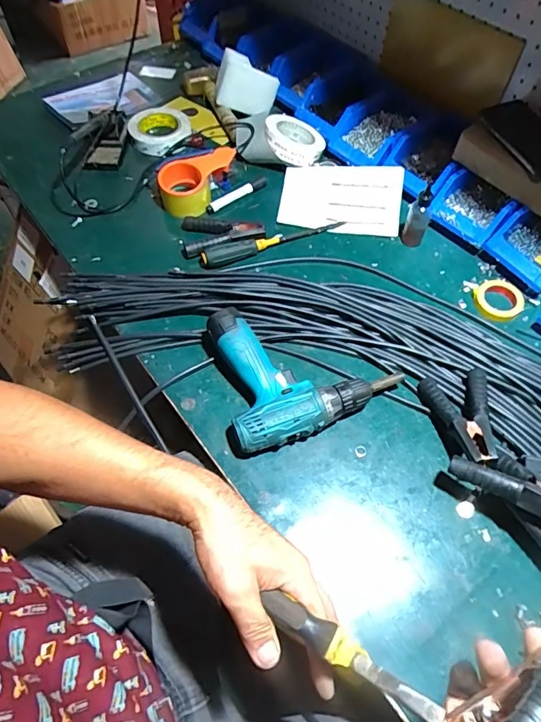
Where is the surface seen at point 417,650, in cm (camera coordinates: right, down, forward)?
(15.2, 30.0, 47.4)

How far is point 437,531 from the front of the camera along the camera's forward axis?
53.7 cm

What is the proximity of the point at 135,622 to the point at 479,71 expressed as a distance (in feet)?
3.883

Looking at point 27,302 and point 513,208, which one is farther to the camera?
point 27,302

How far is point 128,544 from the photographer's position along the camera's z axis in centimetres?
53.1

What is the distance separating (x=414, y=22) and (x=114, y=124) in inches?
24.22

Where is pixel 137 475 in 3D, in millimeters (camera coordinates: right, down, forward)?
(-106, 91, 365)

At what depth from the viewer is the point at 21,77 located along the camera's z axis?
1.681 meters

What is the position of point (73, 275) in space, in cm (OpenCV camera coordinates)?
(-30.3, -13.1, 70.3)

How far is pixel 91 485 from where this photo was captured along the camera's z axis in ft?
1.212

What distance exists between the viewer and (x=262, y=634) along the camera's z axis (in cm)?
33.9

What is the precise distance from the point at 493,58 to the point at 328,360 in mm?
800

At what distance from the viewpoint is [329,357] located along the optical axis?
66.2 cm

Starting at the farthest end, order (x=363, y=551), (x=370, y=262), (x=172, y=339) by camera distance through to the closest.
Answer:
1. (x=370, y=262)
2. (x=172, y=339)
3. (x=363, y=551)

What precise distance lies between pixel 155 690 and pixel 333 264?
2.000 ft

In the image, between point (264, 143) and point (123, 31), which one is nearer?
point (264, 143)

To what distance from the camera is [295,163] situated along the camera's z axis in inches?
33.26

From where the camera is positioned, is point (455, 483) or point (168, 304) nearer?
point (455, 483)

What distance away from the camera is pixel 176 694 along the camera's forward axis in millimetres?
428

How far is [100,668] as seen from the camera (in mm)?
335

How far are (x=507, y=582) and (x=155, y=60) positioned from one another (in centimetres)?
115.3

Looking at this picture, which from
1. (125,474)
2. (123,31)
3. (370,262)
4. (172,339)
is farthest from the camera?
(123,31)

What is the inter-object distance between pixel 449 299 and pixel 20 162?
31.85 inches
